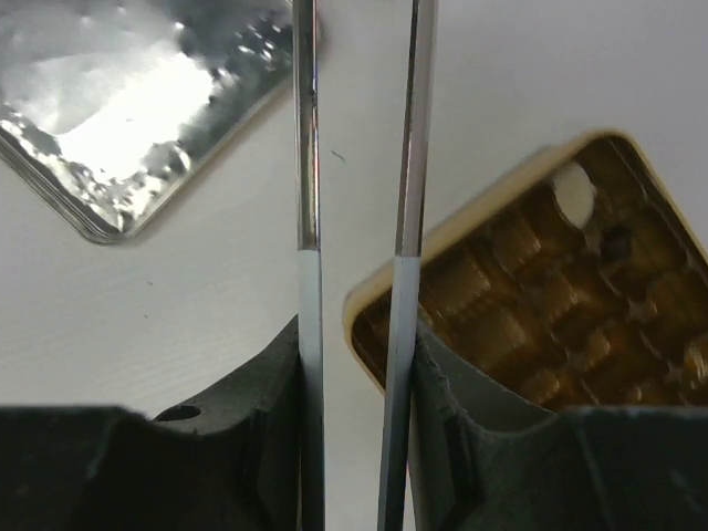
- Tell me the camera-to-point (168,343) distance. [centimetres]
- Its depth is about 29.4 centimeters.
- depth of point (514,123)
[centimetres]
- 29.1 centimeters.
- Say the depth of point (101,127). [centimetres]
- It's roughly 27.8 centimeters from the lens.
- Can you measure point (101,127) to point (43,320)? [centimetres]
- roughly 12.0 centimeters
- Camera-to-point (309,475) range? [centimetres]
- Roughly 10.8 centimeters from the viewpoint.
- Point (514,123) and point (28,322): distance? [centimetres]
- Around 31.8 centimeters, point to point.
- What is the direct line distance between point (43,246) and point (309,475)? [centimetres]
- It's about 25.5 centimeters.
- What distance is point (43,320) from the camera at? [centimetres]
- The camera is 28.9 centimeters from point (43,320).
